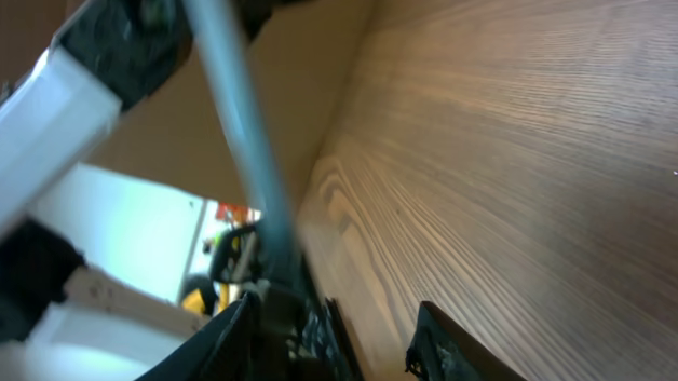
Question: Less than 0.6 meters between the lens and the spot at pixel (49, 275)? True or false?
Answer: True.

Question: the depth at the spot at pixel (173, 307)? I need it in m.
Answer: 0.388

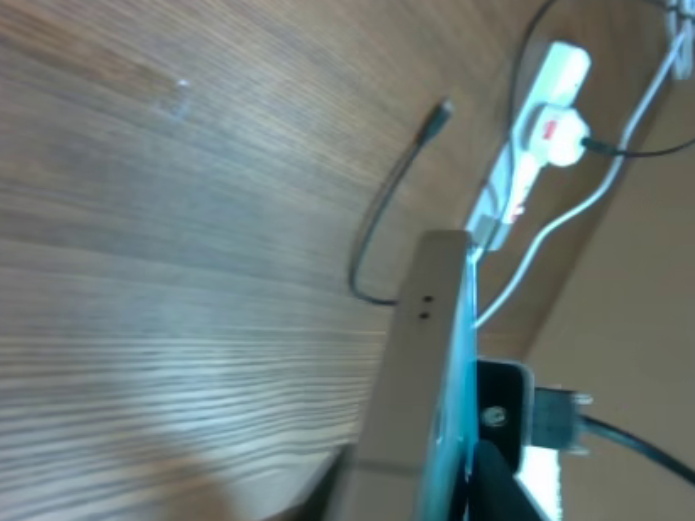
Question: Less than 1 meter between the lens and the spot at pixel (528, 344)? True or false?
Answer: True.

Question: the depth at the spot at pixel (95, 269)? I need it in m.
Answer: 0.282

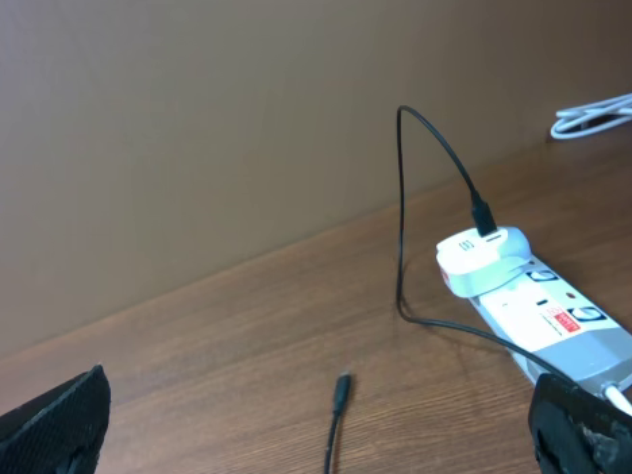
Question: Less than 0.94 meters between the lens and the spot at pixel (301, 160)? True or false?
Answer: True.

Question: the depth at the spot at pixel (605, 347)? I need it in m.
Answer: 0.263

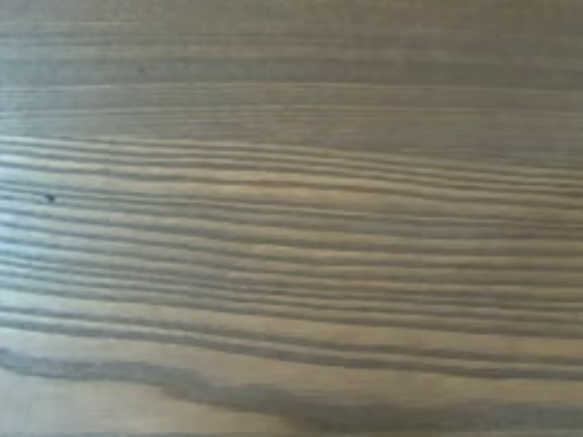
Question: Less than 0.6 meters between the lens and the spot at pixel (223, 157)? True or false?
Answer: True.

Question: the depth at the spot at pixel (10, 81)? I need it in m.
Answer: 0.426

